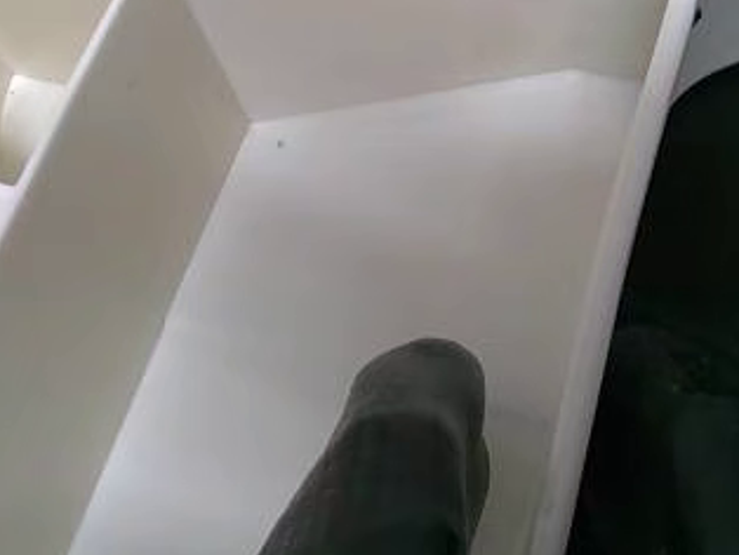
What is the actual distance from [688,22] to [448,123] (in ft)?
0.153

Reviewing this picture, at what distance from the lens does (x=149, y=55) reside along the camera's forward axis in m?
0.118

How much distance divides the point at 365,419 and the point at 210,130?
6.8 centimetres

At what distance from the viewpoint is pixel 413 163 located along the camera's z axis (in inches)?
5.23

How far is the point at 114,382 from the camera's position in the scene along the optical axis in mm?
124

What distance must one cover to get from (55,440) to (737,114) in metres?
0.097

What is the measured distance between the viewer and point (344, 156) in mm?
136

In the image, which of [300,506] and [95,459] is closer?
[300,506]

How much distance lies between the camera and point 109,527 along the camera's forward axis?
4.74 inches

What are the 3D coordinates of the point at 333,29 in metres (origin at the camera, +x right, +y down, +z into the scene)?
(-0.004, -0.031, 0.124)

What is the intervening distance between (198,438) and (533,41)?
6.7 centimetres

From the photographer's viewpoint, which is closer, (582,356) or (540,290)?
(582,356)

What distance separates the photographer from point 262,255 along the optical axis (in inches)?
5.23

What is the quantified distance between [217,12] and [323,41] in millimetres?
14

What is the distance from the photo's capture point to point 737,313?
0.116 m

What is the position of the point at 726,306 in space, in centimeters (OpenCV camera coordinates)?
(4.5, 0.4, 11.7)

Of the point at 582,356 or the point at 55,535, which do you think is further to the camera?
the point at 55,535

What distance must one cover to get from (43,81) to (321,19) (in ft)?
0.152

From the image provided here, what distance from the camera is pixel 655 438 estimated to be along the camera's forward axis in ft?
0.239

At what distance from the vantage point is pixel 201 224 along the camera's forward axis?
13.6 centimetres

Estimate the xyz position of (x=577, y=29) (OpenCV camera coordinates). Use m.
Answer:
(0.027, -0.032, 0.121)
